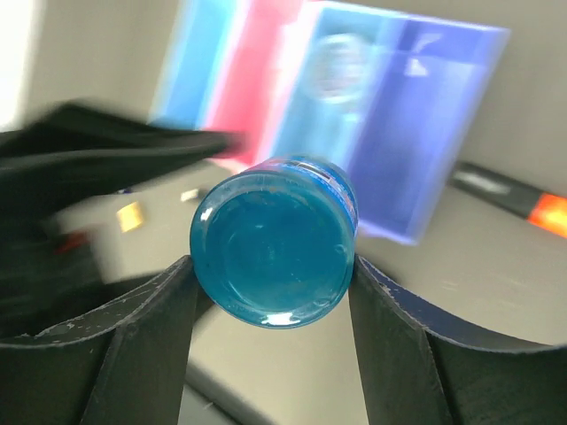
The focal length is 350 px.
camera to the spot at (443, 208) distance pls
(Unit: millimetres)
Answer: approximately 324 mm
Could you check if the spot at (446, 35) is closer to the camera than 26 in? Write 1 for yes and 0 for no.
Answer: 1
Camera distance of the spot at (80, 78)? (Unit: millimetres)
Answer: approximately 546 mm
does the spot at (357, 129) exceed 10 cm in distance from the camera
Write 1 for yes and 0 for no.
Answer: 1
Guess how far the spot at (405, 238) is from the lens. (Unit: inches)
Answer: approximately 10.7 in
